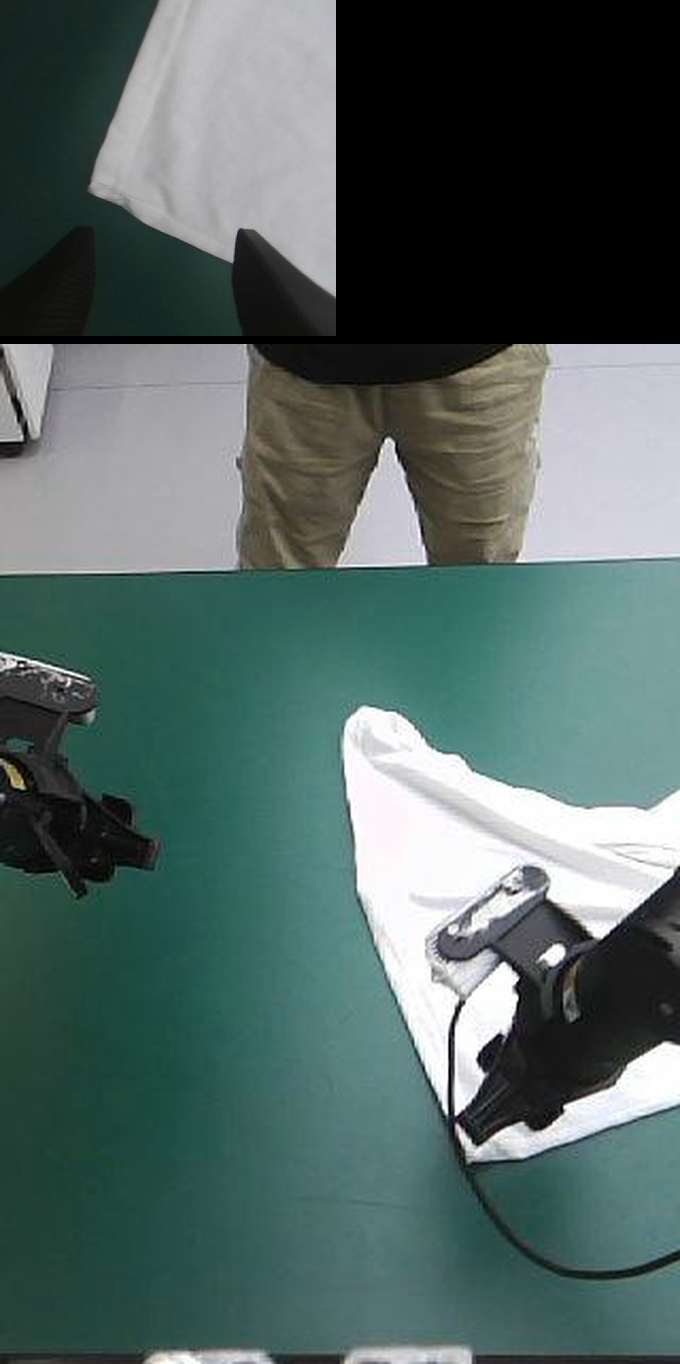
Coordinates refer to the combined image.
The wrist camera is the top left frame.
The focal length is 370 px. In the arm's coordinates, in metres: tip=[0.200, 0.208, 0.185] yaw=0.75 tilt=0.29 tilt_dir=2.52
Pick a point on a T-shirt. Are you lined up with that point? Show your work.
T-shirt: pixel (268, 120)
Spot straight below the gripper: (173, 196)
Offset right in the image ≈ 0.054 m
Offset up in the image ≈ 0.046 m
Image right, in the arm's axes = (cos(yaw), sin(yaw)) = (cos(0.75), sin(0.75)) = (0.732, 0.682)
Image up, in the arm's axes = (-sin(yaw), cos(yaw)) = (-0.682, 0.732)
Move = offset right × image right + offset up × image up = 0.054 × (0.732, 0.682) + 0.046 × (-0.682, 0.732) = (0.008, 0.071) m
Target = tip + move = (0.200, 0.208) + (0.008, 0.071) = (0.208, 0.279) m
Distance to move = √(0.008² + 0.071²) = 0.071 m
Lined up (within 0.02 m)? 0.071 ≥ 0.02, so no
